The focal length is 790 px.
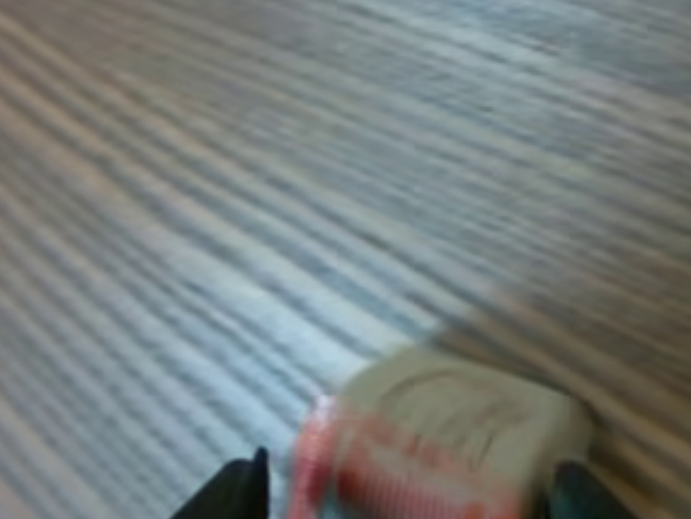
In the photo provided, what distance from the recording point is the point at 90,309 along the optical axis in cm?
17.0

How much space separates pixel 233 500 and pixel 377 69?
0.07 meters

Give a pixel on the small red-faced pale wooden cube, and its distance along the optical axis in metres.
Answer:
(440, 454), 0.090 metres

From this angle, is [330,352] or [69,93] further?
[69,93]

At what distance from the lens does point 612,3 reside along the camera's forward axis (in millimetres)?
104

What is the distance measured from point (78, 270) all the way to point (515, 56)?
105mm

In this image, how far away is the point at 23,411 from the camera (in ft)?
0.62

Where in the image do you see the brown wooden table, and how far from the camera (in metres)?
(3,139), 0.179 metres

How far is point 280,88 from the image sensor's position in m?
0.14

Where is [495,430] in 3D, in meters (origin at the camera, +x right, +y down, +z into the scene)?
(0.018, 0.020, 0.094)

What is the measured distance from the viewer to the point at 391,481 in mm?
93

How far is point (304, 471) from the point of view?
101 mm

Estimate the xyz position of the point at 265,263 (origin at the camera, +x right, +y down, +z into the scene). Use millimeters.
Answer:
(-14, 0, 143)

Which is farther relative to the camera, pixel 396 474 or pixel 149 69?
pixel 149 69

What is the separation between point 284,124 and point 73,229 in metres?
0.06

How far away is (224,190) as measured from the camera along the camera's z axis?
0.15 m

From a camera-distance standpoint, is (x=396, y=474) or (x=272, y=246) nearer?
(x=396, y=474)

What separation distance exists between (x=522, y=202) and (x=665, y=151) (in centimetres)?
2.2

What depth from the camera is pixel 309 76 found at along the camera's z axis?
0.434ft
